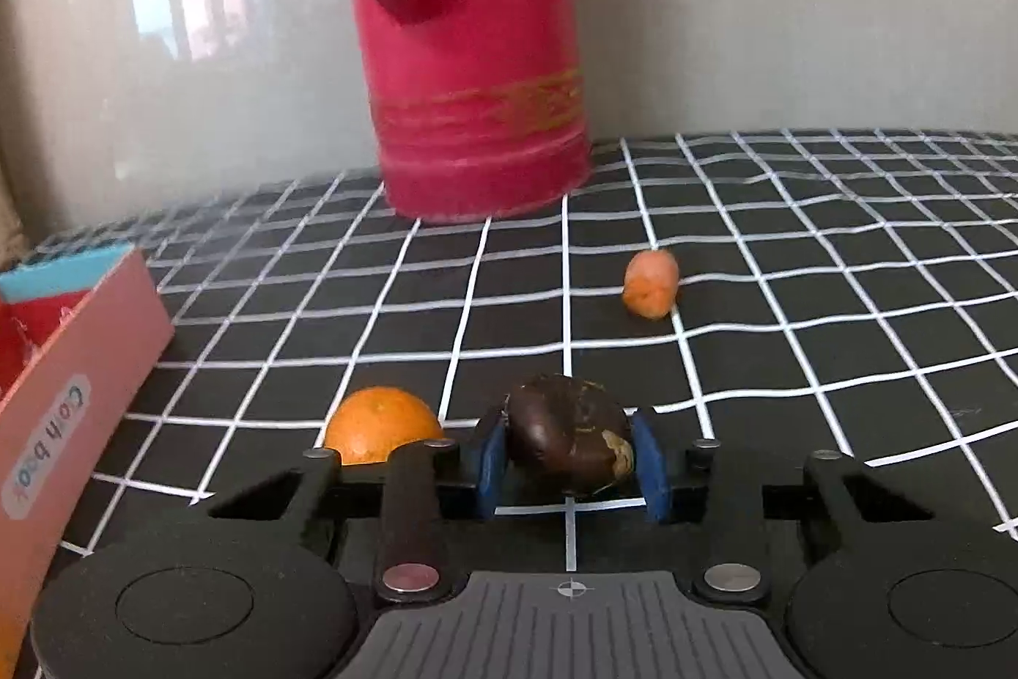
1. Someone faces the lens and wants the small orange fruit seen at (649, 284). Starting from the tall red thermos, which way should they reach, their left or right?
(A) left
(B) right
A
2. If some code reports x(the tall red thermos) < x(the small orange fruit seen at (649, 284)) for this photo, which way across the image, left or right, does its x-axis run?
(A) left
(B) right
B
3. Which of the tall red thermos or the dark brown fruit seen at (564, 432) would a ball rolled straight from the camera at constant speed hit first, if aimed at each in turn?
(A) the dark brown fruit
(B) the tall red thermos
A
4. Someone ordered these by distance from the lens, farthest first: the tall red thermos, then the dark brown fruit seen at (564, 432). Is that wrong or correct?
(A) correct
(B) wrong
A
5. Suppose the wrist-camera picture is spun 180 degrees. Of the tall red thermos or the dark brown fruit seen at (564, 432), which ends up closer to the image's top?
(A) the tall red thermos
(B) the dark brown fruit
B
